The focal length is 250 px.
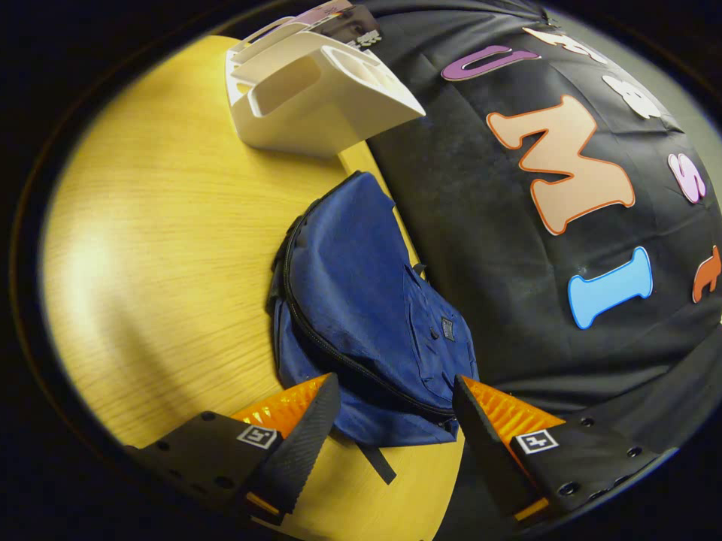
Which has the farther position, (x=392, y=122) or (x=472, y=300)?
(x=472, y=300)

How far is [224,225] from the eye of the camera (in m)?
0.172

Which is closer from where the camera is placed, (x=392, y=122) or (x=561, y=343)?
(x=392, y=122)

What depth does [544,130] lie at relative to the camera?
1.235 ft

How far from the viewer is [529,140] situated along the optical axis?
41.1cm

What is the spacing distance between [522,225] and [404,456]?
1.954ft

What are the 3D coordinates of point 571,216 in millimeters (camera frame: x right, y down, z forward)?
(506, -163, 411)

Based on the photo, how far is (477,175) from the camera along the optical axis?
1.700ft

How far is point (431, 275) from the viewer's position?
0.640 m

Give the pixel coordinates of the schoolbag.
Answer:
(365, 316)

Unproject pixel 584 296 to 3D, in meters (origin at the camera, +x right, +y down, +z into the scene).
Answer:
(0.579, 0.075, 0.426)

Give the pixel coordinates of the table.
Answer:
(148, 248)

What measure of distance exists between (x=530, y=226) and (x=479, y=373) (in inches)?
20.35

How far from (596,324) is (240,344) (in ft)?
2.570

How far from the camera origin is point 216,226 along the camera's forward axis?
16.5cm

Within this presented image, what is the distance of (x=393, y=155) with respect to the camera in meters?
0.621

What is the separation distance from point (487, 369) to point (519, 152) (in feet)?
2.334

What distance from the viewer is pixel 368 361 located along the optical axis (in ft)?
0.503

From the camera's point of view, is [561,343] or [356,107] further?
[561,343]
